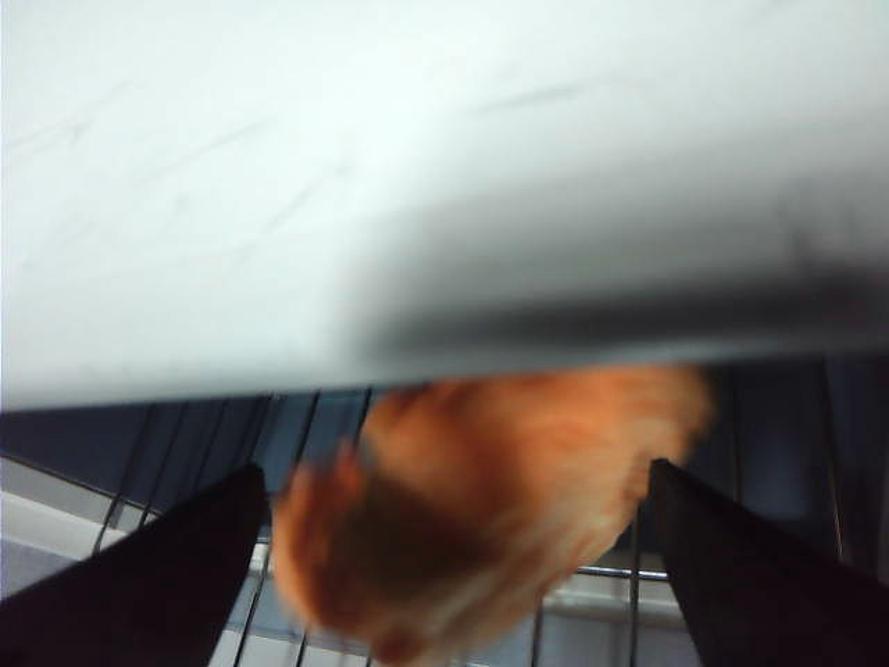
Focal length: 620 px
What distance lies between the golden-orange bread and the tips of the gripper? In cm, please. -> 0.7 cm
